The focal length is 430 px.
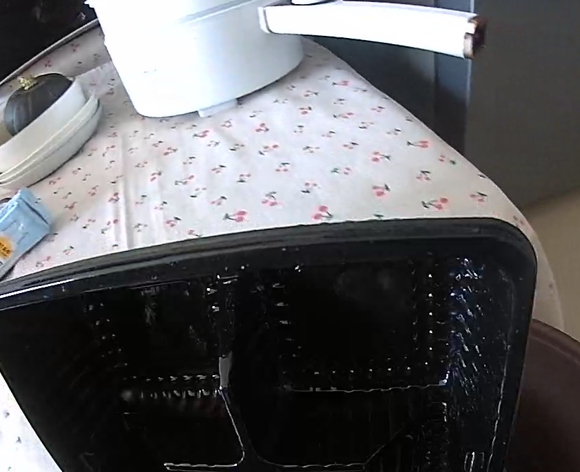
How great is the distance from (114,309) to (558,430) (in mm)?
293

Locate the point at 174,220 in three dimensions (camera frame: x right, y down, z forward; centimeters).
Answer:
(-9.2, -1.6, 33.4)

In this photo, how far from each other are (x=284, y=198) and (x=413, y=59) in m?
0.329

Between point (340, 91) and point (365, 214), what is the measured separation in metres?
0.198

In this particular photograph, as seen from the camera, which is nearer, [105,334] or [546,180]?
[105,334]

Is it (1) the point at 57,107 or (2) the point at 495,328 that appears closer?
(2) the point at 495,328

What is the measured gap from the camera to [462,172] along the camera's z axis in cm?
29.8

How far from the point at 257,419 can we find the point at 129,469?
0.160ft

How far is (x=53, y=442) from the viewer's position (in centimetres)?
9.0

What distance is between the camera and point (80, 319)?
10.2 centimetres

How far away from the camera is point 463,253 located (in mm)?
60

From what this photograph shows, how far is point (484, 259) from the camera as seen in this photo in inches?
2.36

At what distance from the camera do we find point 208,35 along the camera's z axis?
387mm

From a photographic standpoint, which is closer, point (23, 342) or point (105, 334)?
point (23, 342)

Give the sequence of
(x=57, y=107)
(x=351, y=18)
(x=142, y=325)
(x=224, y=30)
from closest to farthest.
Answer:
(x=142, y=325) < (x=351, y=18) < (x=224, y=30) < (x=57, y=107)

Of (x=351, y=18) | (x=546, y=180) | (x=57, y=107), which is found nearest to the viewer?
(x=351, y=18)

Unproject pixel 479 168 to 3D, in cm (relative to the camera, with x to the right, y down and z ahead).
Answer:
(23.8, -9.9, 51.3)

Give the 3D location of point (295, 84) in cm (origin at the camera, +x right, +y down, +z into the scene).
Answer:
(-0.1, -17.2, 46.2)

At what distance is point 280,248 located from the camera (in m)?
0.067

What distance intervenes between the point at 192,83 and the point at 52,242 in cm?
20.6

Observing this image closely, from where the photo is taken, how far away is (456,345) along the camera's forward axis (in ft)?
0.296

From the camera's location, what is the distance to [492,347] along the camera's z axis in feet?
0.223

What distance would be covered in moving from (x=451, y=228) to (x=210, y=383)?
0.077 metres
